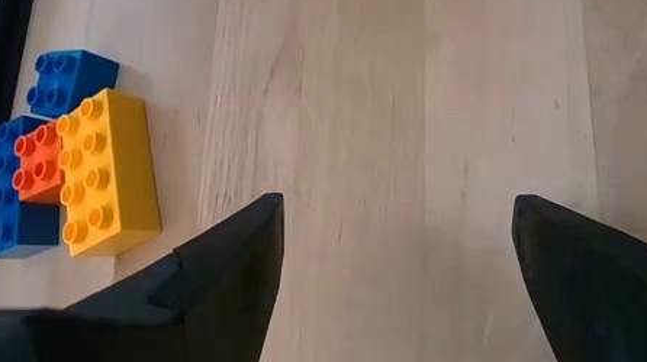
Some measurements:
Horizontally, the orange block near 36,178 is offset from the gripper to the left.
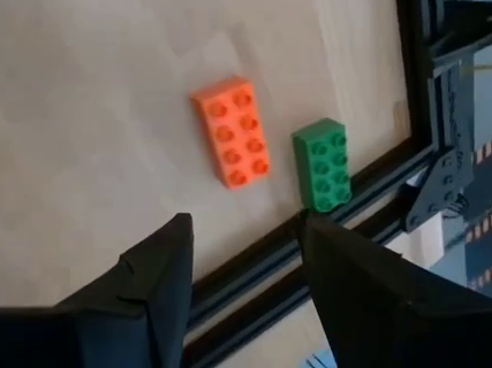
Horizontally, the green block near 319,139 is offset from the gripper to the right.
